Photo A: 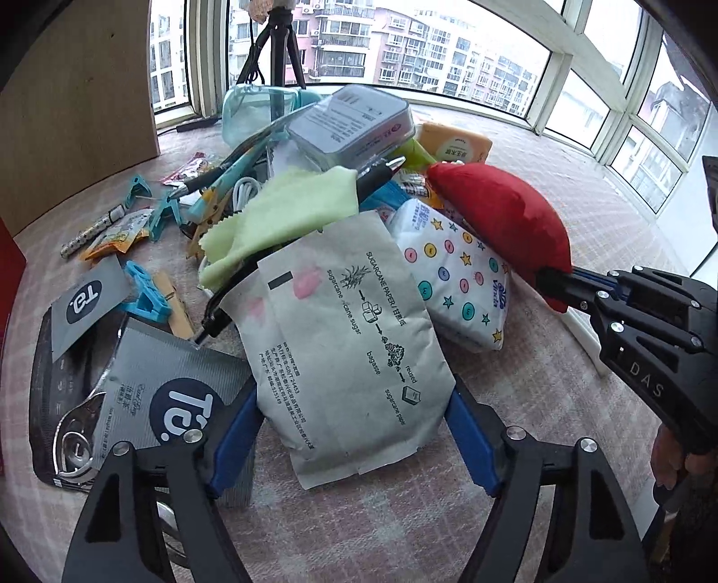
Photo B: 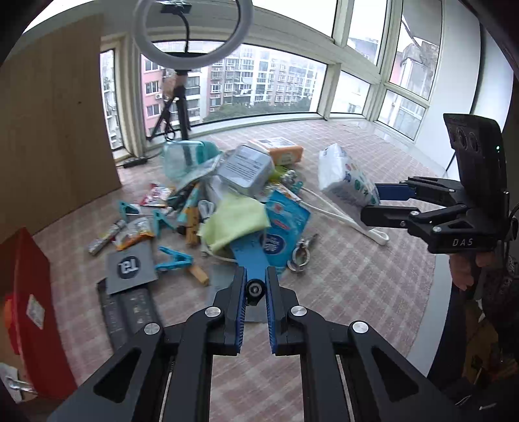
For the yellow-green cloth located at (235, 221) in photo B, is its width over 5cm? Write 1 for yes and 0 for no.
1
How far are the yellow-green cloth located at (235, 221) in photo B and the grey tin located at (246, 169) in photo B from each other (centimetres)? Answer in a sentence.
The straight-line distance between the yellow-green cloth located at (235, 221) in photo B and the grey tin located at (246, 169) in photo B is 8.7cm.
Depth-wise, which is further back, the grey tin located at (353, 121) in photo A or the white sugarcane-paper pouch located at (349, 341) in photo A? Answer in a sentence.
Of the grey tin located at (353, 121) in photo A and the white sugarcane-paper pouch located at (349, 341) in photo A, the one farther from the camera is the grey tin.
